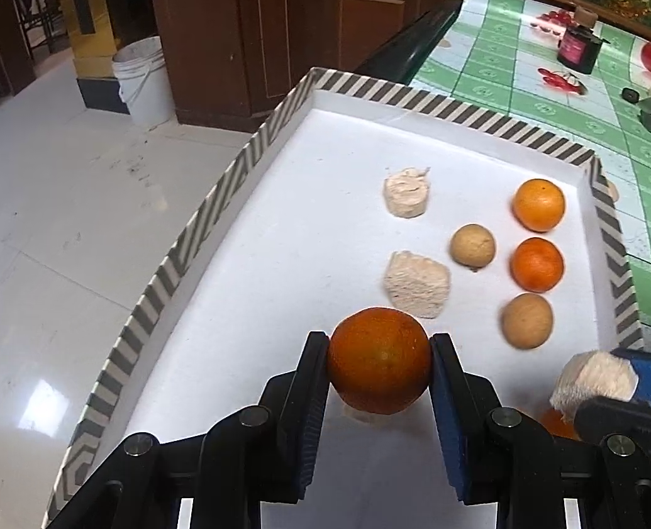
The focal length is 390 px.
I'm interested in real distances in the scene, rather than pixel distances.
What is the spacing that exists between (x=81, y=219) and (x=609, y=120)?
163.0cm

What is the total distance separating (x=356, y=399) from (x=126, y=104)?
1.947 meters

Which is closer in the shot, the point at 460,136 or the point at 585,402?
the point at 585,402

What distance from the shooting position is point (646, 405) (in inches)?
3.10

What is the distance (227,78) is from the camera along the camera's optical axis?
1379mm

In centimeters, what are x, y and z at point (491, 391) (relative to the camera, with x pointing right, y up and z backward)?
(4.1, -3.2, -8.7)

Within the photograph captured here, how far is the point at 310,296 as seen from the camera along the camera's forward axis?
0.192 m

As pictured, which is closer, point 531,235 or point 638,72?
point 531,235

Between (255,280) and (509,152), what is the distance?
0.660ft

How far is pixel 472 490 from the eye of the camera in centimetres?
6.5

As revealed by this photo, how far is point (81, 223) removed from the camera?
130.1cm

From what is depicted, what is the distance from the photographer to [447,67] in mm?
369

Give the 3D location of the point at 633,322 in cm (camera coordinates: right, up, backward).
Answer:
(15.3, -3.1, -14.8)

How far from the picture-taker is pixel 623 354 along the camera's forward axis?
0.104 meters

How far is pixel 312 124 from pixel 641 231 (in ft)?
0.888

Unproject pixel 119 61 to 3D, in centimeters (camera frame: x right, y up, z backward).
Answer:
(-100.0, 92.1, -144.6)

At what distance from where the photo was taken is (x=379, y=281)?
19.9 cm

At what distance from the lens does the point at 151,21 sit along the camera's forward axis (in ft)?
5.016

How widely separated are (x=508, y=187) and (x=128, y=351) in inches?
9.85

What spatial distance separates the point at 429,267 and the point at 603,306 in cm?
11.3

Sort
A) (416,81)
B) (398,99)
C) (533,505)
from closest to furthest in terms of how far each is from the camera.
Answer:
(533,505), (398,99), (416,81)

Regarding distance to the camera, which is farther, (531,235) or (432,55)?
(432,55)

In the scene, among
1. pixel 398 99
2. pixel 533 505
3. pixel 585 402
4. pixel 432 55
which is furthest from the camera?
pixel 432 55
